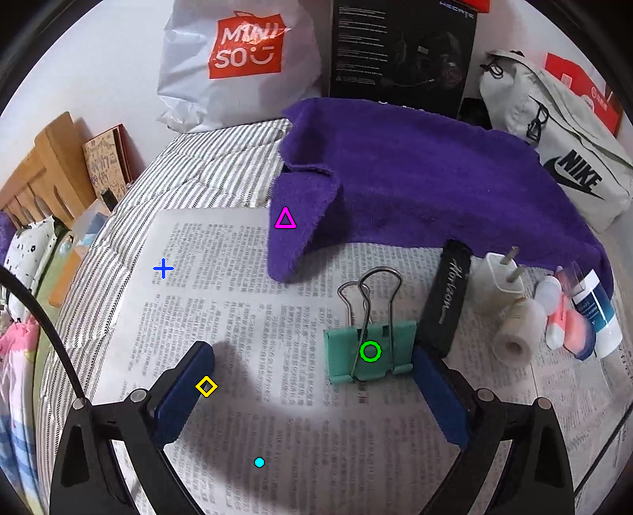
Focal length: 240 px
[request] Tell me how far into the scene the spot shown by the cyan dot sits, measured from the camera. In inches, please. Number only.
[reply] 3.2
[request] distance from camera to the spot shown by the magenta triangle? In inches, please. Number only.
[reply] 4.9
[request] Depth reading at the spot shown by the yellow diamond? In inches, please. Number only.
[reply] 4.0
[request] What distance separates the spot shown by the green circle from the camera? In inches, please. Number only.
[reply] 4.3
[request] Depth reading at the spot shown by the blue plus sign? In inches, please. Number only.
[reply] 5.5
